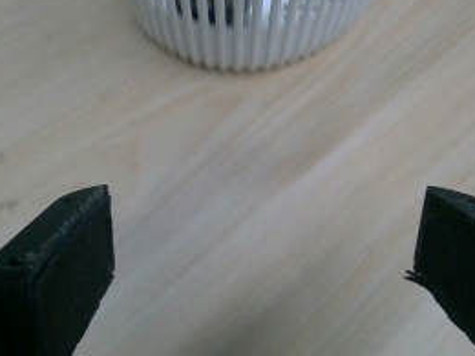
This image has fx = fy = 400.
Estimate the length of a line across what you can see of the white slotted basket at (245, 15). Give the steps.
Physical size ~ 11.2 cm
Edges: (137, 16), (357, 16)
Apparent size = 357 - 137 = 220 px
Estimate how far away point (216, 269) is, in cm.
15.8
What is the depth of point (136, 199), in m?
0.172
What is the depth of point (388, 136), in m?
0.188
